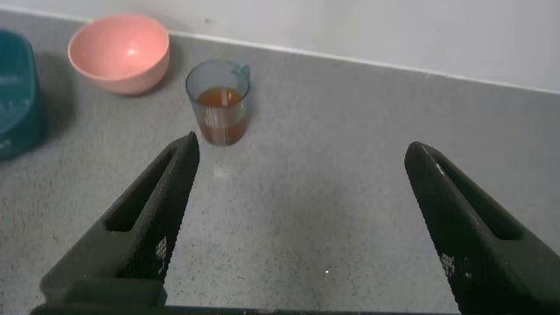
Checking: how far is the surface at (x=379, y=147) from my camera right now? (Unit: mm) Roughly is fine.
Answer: 486 mm.
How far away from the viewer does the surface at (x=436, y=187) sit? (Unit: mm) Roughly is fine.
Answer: 100 mm.
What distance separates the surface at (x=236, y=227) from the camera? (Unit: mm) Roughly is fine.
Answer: 396 mm.
